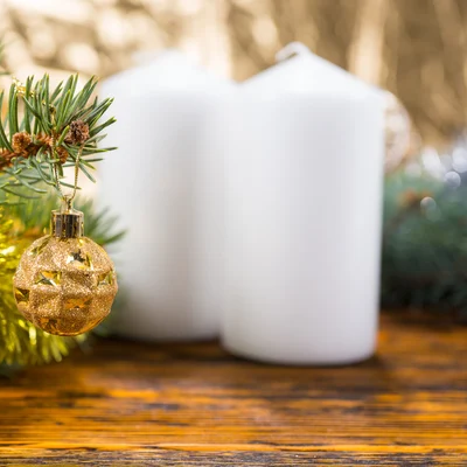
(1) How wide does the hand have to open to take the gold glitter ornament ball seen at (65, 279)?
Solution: 2.9 centimetres
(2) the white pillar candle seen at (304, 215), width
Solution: 6.3 centimetres
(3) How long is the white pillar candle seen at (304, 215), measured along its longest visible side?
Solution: 12.9 centimetres
